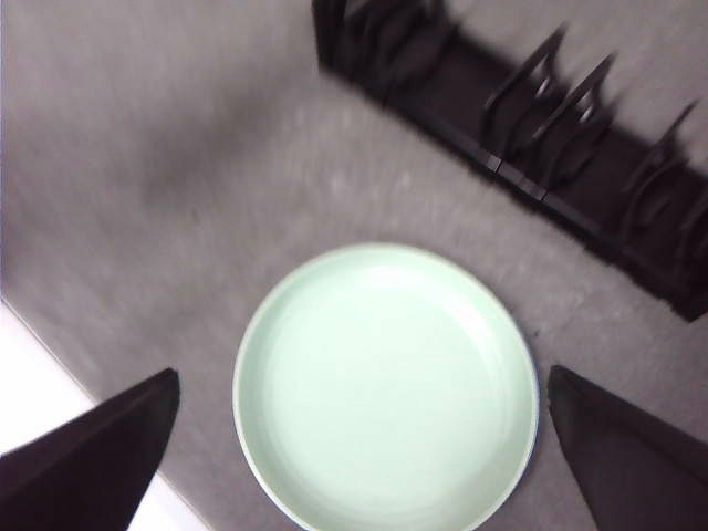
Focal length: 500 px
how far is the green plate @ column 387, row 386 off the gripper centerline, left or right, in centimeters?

right 1.8 centimeters

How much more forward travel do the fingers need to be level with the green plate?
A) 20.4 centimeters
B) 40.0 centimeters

A

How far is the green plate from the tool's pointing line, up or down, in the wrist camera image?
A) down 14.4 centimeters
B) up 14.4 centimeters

A

